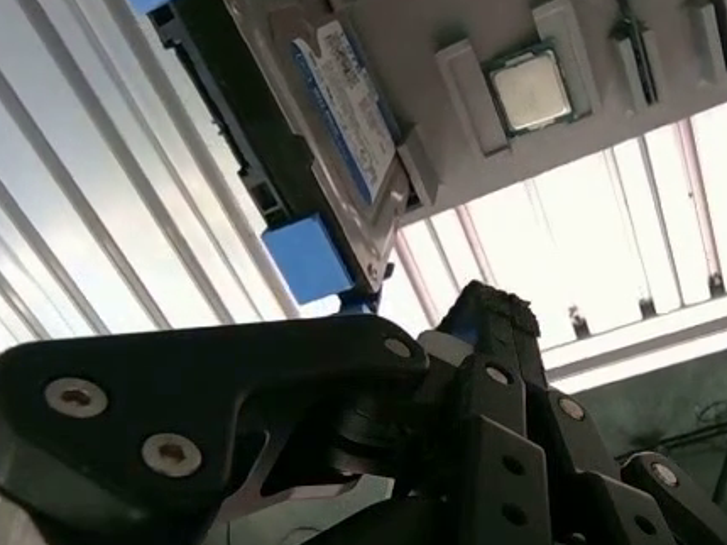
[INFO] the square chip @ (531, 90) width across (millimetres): 34
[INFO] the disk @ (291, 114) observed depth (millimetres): 196
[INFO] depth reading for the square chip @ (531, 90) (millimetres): 316
